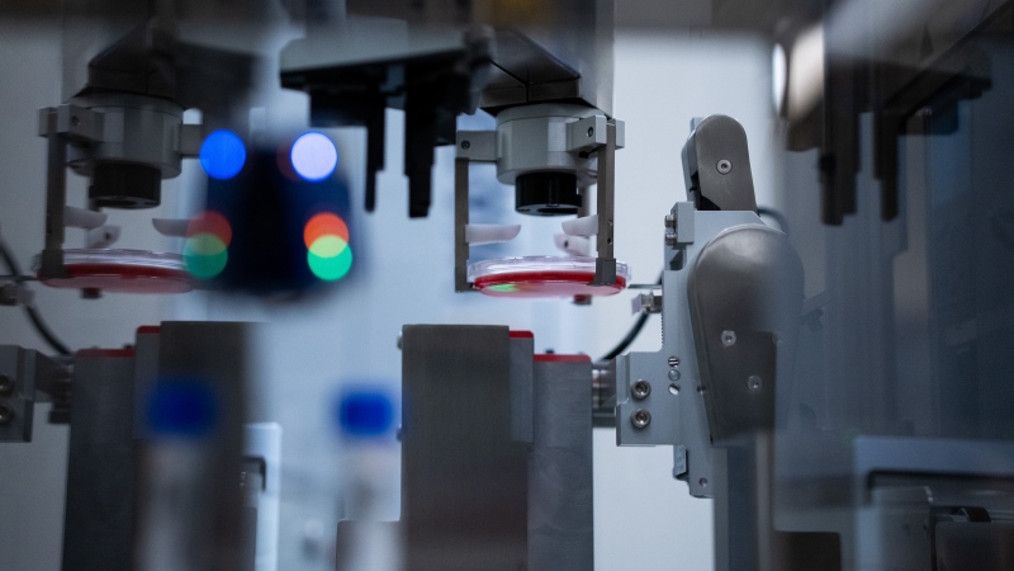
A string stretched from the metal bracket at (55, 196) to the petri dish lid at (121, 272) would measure 5.8 cm.
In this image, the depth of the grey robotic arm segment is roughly 89.7 cm.
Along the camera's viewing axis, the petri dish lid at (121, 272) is 90.1 cm out.
